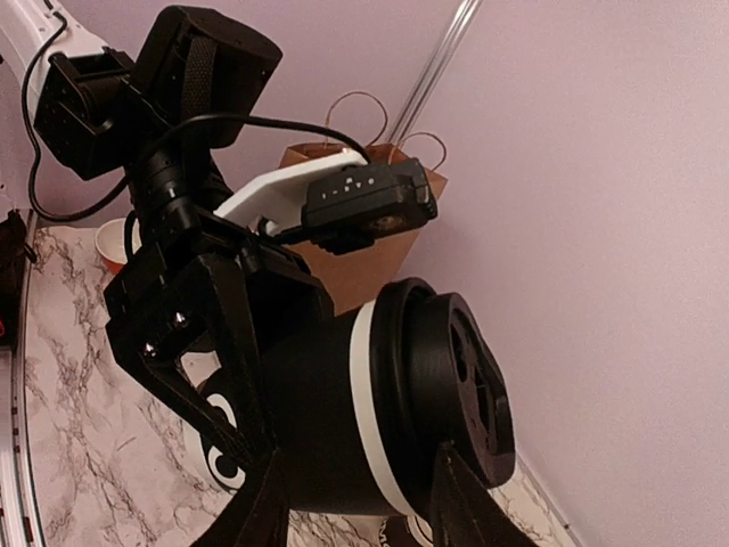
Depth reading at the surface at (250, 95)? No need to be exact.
Around 180 millimeters.
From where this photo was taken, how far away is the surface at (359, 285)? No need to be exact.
Around 567 millimeters.
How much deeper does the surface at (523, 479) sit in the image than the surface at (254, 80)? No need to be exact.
Around 413 millimeters.
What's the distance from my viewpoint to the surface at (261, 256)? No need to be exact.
Around 171 millimeters.
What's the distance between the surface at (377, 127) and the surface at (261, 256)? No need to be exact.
Around 779 millimeters.
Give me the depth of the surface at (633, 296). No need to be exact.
Around 506 millimeters.
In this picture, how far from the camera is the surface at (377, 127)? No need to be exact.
Around 873 millimeters.
